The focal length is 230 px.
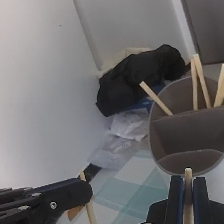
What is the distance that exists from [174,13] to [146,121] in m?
1.56

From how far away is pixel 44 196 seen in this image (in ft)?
0.49

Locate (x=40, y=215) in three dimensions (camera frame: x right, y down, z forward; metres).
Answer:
(-0.048, 0.060, 0.128)

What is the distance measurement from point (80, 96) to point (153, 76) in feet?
1.42

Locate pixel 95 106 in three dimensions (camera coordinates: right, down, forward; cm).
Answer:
(-10.1, -3.4, 140.4)

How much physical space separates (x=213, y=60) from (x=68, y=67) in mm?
1818

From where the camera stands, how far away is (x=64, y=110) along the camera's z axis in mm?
1248

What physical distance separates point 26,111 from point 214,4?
2079 mm

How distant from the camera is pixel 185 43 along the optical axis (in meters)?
2.44

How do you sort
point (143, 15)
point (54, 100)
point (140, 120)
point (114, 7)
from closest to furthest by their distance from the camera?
point (54, 100) < point (140, 120) < point (114, 7) < point (143, 15)

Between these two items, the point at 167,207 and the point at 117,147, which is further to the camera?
the point at 117,147

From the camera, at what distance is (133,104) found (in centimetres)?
128.2

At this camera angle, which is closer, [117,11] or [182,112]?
[182,112]

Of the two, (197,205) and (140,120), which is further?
(140,120)

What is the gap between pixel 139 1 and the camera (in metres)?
1.83

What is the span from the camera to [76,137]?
1.29 m

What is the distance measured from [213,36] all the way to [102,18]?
1.39m

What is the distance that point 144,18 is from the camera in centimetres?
188.2

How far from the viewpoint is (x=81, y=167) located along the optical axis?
1293mm

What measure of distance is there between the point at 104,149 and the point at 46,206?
45.96 inches

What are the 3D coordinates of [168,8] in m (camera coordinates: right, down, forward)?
(0.516, -1.090, 2.181)

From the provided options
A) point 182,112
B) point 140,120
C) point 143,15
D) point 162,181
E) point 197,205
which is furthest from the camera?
point 143,15

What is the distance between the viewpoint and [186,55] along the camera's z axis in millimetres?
2433
